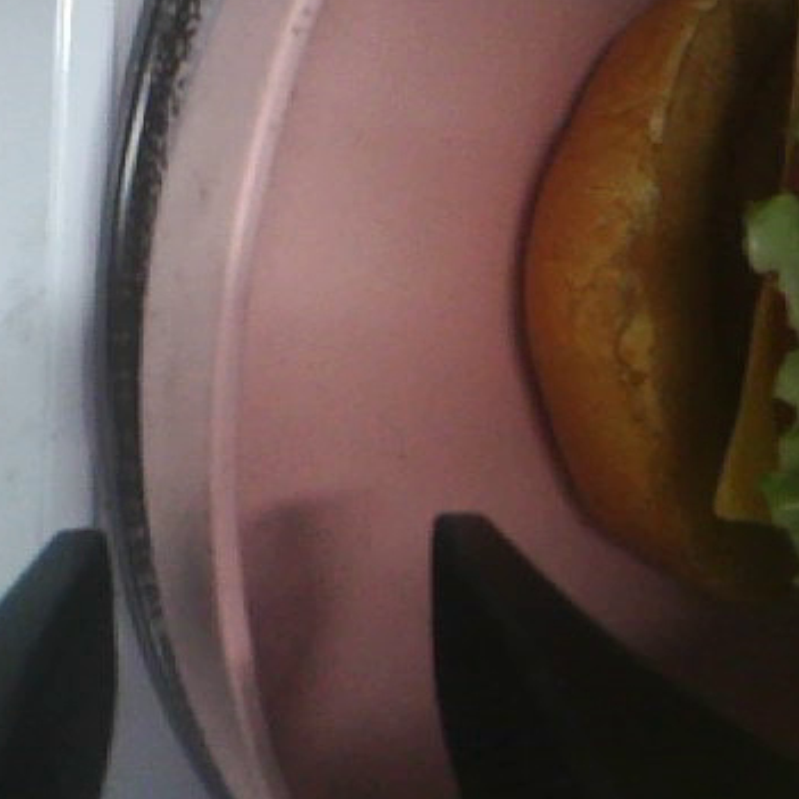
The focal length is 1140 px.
In the gripper's forward direction, the gap from the tips to the burger at column 672, row 324 measures 46 mm.
Measured along the approach axis, the fingertips are short of the round pink plate at column 399, row 142 by 54 mm.
From the hand camera's perspective, the round pink plate at column 399, row 142 is offset from the gripper centerline by 37 mm up.
The horizontal and vertical correction to target the burger at column 672, row 324 is 58 mm right and 13 mm up.
The arm's lateral step to align the jaws with the round pink plate at column 399, row 142 is 20 mm right.
